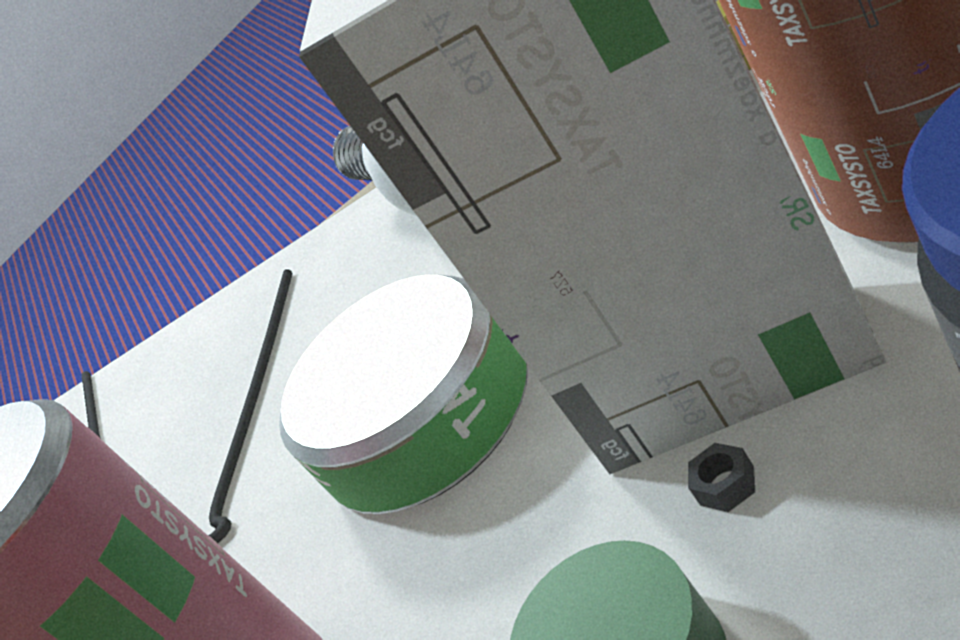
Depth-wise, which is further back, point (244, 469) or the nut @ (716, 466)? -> point (244, 469)
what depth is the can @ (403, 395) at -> roughly 36.6 cm
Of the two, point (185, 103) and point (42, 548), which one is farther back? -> point (185, 103)
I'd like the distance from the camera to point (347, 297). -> roughly 50.4 cm
